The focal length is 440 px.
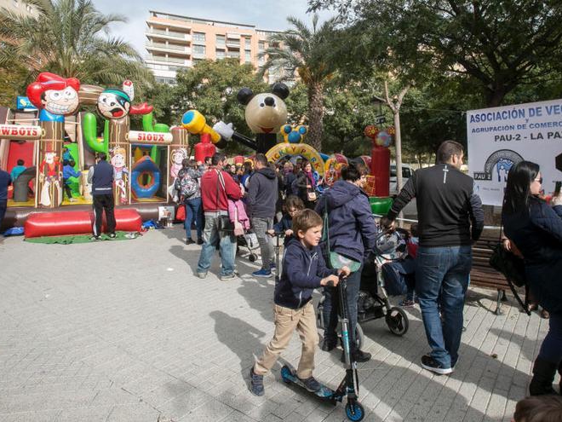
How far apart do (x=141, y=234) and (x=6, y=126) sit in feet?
13.3

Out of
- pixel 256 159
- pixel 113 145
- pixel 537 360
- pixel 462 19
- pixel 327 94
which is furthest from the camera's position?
pixel 327 94

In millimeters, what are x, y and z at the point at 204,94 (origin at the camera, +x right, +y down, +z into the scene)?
(-5772, -8915, 33966)

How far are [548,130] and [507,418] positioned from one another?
4.09m

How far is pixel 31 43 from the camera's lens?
1898 centimetres

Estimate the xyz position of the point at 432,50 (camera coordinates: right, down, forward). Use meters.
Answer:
(3.87, -4.09, 10.93)

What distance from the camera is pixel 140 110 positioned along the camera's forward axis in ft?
44.7

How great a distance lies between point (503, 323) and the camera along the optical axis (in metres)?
4.48

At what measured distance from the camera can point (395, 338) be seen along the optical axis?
14.0 feet

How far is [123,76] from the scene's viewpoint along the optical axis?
21.1 m

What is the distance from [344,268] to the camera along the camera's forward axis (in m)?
2.96

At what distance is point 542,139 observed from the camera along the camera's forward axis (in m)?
5.54

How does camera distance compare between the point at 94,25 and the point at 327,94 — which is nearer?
the point at 94,25

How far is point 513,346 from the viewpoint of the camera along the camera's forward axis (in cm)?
392

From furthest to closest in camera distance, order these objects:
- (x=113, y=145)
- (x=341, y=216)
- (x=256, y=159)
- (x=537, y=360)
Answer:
(x=113, y=145) > (x=256, y=159) > (x=341, y=216) > (x=537, y=360)

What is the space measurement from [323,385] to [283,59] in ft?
72.0

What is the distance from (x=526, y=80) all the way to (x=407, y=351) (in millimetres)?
11780

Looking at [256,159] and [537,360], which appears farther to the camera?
[256,159]

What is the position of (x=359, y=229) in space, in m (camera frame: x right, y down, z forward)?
(0.70, 0.17, 3.83)

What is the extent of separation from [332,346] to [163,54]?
7981 centimetres

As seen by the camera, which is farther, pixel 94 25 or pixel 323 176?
pixel 94 25

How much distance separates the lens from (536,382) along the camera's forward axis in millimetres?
2783

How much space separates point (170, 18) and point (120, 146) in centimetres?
7599
